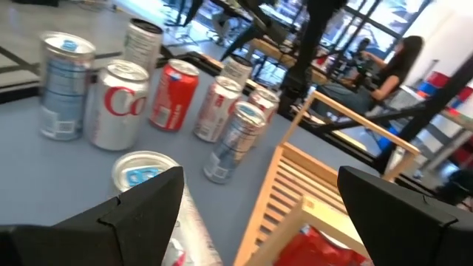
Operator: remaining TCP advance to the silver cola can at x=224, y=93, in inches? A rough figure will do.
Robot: Approx. 13 inches.
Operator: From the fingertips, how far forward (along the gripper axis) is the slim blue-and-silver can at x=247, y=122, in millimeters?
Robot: Roughly 231 millimeters ahead of the tips.
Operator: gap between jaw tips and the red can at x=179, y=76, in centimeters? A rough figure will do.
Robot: I'd put it at 32 centimeters.
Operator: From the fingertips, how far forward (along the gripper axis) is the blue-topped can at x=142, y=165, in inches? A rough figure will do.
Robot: 3 inches ahead.
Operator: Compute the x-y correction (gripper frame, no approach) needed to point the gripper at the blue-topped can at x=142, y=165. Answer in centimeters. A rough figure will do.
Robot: Move the gripper 9 centimeters to the left and 3 centimeters down.
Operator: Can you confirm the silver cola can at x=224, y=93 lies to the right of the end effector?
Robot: No
